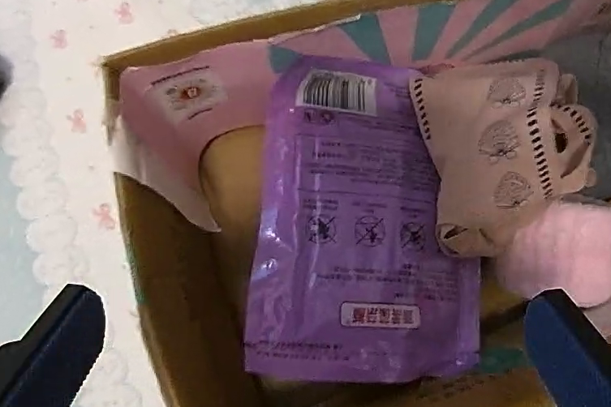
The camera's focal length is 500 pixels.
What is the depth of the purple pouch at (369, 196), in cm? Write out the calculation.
Real span ≈ 11.7 cm
Edge pixels: (359, 381), (377, 63)
Span in pixels = √((377 - 359)² + (381 - 63)²) = 319 px
Depth = focal length × real span / span in pixels = 500 × 11.7 / 319 = 18.3 cm
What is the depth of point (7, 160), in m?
0.241
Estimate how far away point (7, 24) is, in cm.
26.2
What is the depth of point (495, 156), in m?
0.178
